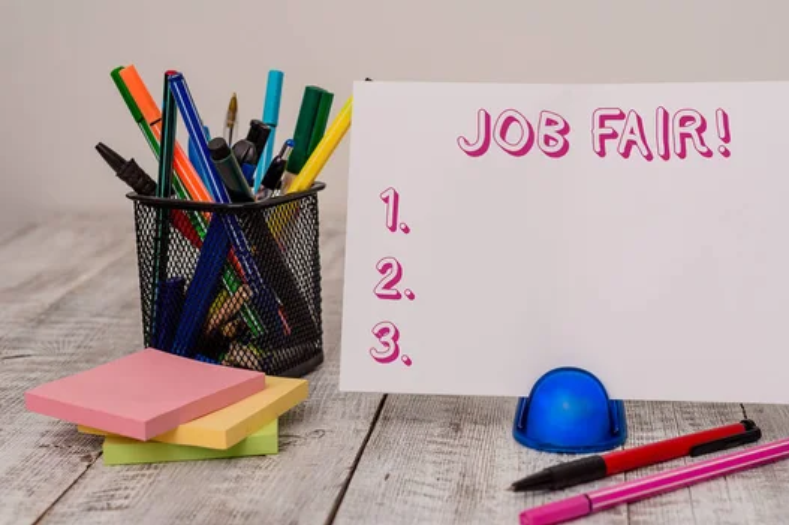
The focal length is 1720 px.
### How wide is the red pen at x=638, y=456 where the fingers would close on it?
approx. 9 mm

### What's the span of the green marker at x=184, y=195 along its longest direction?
approx. 166 mm

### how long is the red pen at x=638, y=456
approx. 124 mm

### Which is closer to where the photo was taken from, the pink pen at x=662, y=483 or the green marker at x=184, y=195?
the pink pen

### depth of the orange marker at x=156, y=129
approx. 970 mm

